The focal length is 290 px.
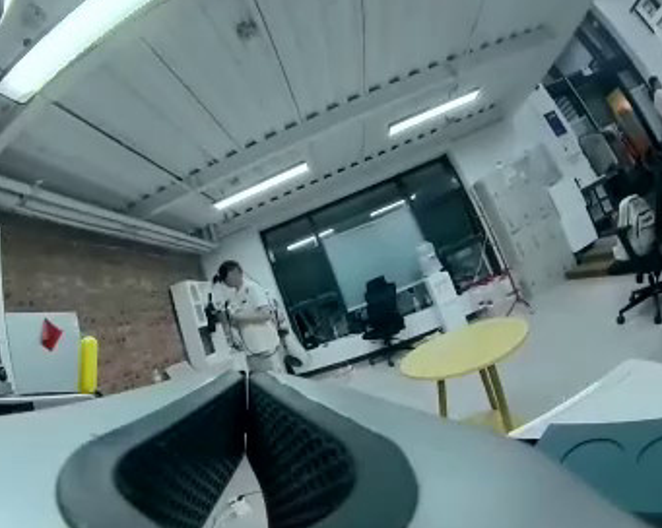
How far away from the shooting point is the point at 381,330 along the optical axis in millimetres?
4231

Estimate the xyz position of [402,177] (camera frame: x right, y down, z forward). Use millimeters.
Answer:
(1249, -1427, 4953)

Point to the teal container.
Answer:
(631, 464)

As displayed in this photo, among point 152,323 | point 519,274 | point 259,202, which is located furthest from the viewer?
point 259,202

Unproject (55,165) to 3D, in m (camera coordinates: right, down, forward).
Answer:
(-2.401, -0.842, 1.760)

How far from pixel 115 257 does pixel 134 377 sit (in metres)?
1.390

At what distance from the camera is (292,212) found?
499.9 centimetres

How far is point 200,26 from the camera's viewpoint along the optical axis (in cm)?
137.0

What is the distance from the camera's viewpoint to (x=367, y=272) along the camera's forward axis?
493.4cm

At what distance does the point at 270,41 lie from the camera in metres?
1.764

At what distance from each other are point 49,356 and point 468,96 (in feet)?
14.560

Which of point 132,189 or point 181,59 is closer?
point 181,59

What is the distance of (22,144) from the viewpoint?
1.345 metres

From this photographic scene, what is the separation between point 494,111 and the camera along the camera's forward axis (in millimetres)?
4512

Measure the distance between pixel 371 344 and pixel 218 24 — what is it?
4.366 meters

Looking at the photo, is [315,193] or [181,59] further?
[315,193]

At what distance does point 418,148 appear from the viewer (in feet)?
15.887

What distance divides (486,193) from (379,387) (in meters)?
3.114
